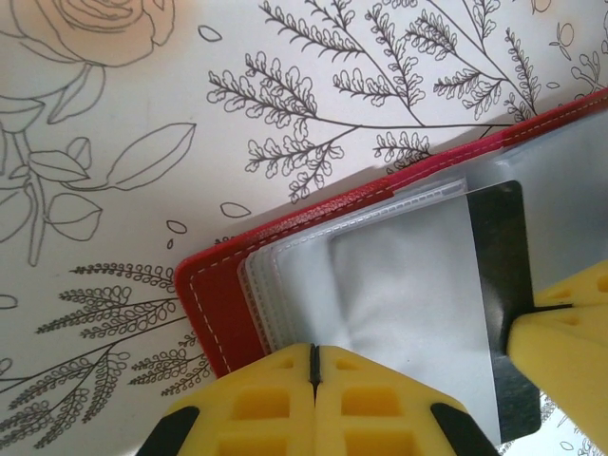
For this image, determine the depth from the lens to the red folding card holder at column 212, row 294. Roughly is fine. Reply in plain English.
Depth: 0.08 meters.

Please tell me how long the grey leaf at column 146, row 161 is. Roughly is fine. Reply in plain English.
I'd say 0.02 meters.

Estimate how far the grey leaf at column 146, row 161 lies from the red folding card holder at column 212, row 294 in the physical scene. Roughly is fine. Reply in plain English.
About 0.03 meters, straight-line.

